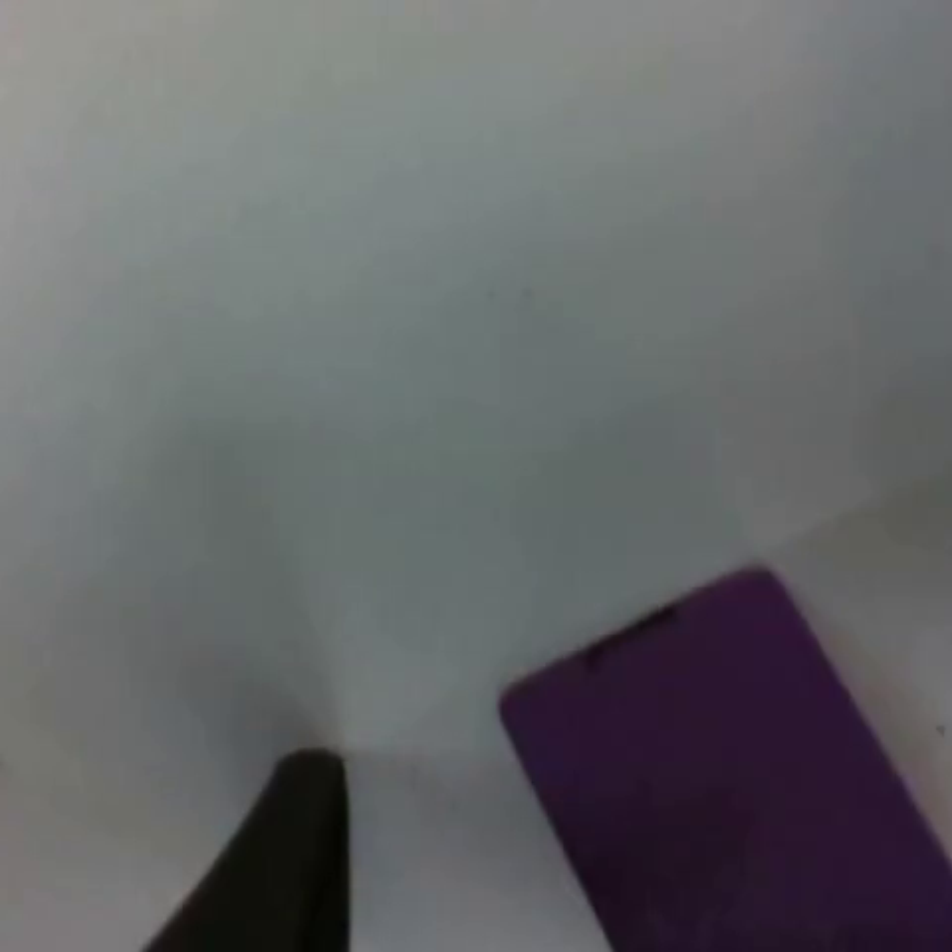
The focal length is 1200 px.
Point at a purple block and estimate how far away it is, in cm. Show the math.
Position in the image: (722, 776)
Edge pixels: (593, 905), (886, 751)
Size in pixels = sqrt((886 - 593)**2 + (905 - 751)**2) = 331 px
True size ~ 3.0 cm
Depth = focal length * true size / size in pixels = 1200 * 3.0 / 331 = 10.9 cm
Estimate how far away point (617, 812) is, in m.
0.112
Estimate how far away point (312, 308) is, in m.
0.105
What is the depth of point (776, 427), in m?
0.116
